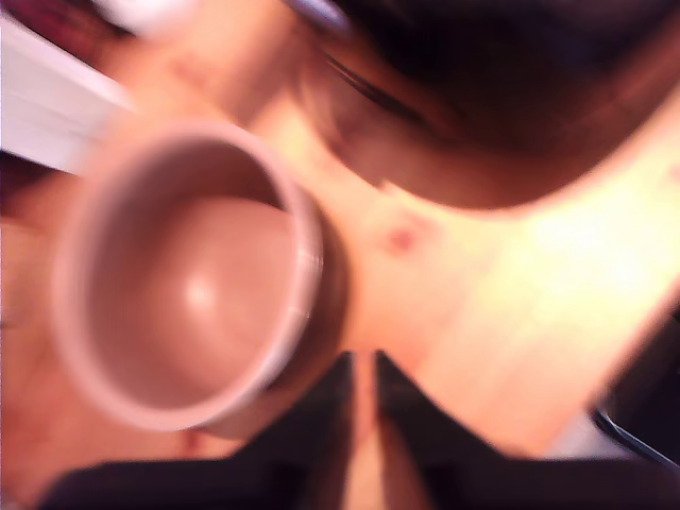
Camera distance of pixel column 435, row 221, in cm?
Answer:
33.8 centimetres
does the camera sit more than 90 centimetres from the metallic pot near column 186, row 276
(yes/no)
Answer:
no
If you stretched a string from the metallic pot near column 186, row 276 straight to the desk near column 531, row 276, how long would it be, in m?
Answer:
0.253 metres
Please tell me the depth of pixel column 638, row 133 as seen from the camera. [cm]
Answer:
30.0 centimetres
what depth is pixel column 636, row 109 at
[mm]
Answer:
302 millimetres
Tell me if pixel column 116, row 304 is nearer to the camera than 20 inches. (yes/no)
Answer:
yes
